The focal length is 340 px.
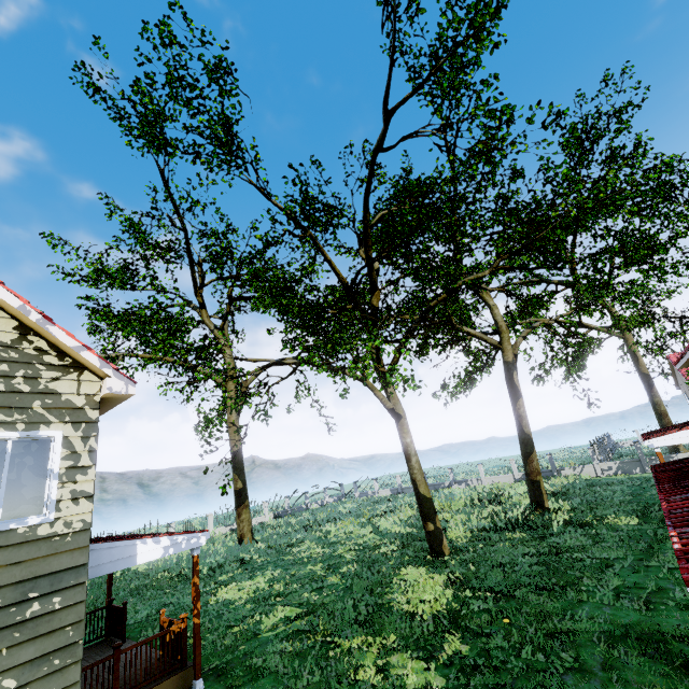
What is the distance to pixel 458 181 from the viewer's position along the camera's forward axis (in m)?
17.4

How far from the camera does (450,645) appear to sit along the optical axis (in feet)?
25.5

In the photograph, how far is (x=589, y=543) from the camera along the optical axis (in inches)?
506

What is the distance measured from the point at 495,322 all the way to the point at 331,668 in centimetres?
1983

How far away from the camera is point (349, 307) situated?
2020 centimetres

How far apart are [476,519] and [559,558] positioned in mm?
7949

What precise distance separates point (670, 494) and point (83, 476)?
330 inches

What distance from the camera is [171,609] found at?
13.7 meters

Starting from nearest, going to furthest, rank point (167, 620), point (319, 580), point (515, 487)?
point (167, 620) → point (319, 580) → point (515, 487)

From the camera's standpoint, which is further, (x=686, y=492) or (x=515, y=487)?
(x=515, y=487)

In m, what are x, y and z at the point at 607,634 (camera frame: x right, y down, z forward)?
(5.37, 5.92, 7.02)

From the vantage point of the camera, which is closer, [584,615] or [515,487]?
[584,615]

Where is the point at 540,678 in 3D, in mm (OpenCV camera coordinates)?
(3524, 5996, 6180)

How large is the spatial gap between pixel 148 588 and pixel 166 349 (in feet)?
40.7

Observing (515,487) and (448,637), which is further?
(515,487)

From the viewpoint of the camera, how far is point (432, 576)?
12.0 metres

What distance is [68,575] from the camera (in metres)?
5.30

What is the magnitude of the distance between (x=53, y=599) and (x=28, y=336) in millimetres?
4144

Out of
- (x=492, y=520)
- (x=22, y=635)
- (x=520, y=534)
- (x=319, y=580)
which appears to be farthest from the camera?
(x=492, y=520)

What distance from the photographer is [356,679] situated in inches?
281

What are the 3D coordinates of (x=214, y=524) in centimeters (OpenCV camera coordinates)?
(-1503, 2089, 3991)

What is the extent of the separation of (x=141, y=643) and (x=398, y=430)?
11605 millimetres

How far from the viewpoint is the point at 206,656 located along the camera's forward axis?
9336 mm
